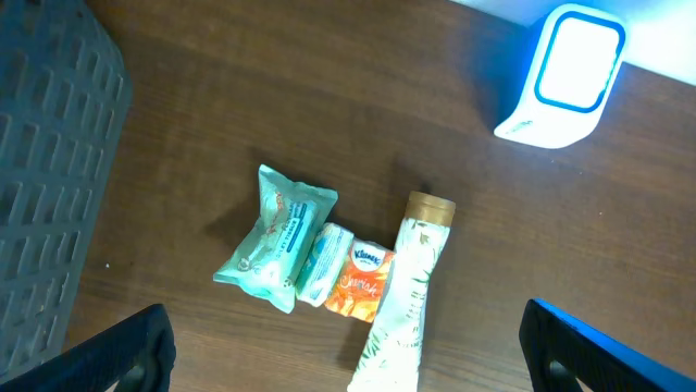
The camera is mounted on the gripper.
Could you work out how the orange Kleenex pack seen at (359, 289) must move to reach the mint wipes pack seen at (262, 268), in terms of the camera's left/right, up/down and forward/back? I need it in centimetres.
8.8 cm to the left / 2.6 cm up / 2.8 cm back.
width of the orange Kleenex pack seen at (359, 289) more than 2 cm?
Yes.
